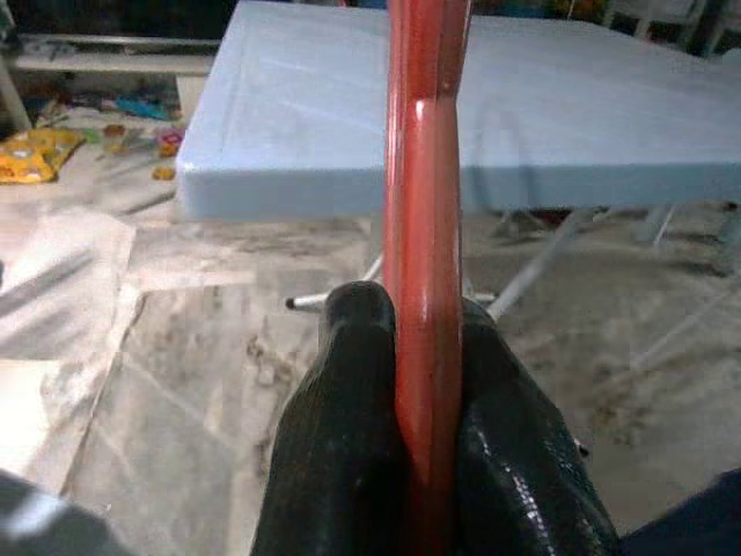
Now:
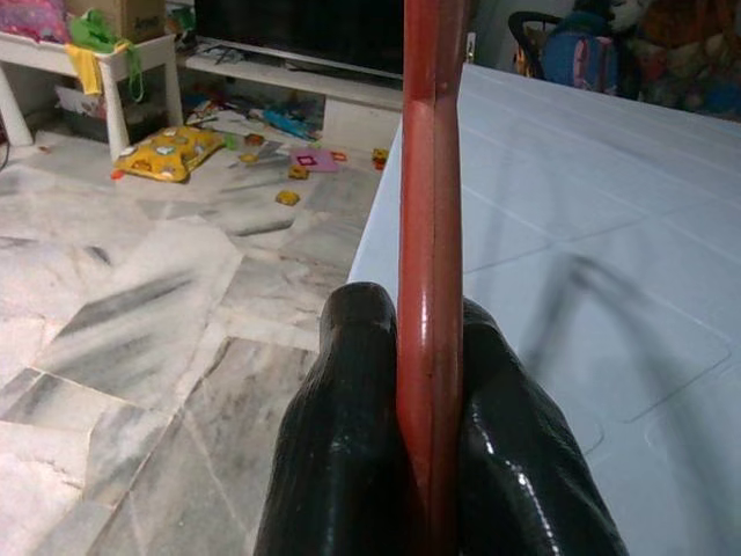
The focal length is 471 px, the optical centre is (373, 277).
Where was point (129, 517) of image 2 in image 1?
[97, 435]
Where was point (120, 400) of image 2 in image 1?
[58, 361]
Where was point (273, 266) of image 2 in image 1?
[167, 231]
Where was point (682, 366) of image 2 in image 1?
hidden
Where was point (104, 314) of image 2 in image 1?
[14, 303]
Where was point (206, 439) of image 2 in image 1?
[148, 368]
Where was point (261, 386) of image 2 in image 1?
[184, 319]
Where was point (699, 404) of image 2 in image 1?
hidden
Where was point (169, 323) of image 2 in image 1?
[83, 295]
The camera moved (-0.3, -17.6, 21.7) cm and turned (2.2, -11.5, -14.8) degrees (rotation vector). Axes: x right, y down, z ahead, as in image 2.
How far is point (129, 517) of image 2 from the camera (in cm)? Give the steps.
Same point in image 1: (97, 435)
Lens distortion: small
Corrected for the turn = (97, 435) rotated by (-2.2, 11.5, 14.8) degrees = (180, 381)
Shift in y = 381 − 517 = -136 px
Pixels from centre = 381 − 277 = 104 px
Depth = (focal length × move down − pixels from centre × move ahead) / shift = (471 × (-17.6) − 104 × 21.7) / (-136) = (-8289.6 − 2256.8) / (-136) = -10546.4 / (-136) = 77.5 cm
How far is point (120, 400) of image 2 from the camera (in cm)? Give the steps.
Same point in image 1: (58, 361)
Lens distortion: small
Corrected for the turn = (58, 361) rotated by (-2.2, 11.5, 14.8) degrees = (167, 306)
Shift in y = 306 − 400 = -94 px
Pixels from centre = 306 − 277 = 29 px
Depth = (focal length × move down − pixels from centre × move ahead) / shift = (471 × (-17.6) − 29 × 21.7) / (-94) = (-8289.6 − 629.3) / (-94) = -8918.9 / (-94) = 94.9 cm
